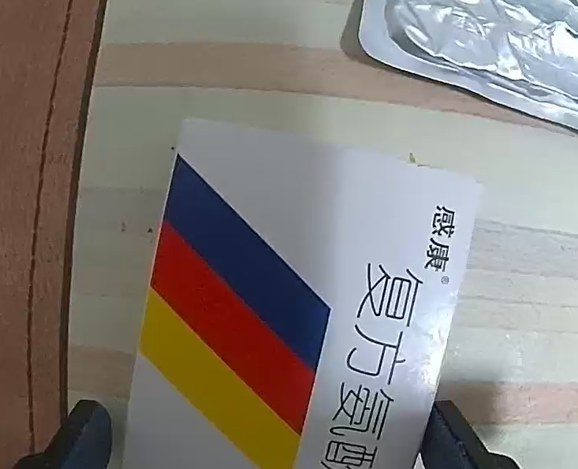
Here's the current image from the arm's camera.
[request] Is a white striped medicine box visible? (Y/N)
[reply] Y
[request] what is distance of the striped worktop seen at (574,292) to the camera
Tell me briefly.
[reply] Around 10.5 cm.
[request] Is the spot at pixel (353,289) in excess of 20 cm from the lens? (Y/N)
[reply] N
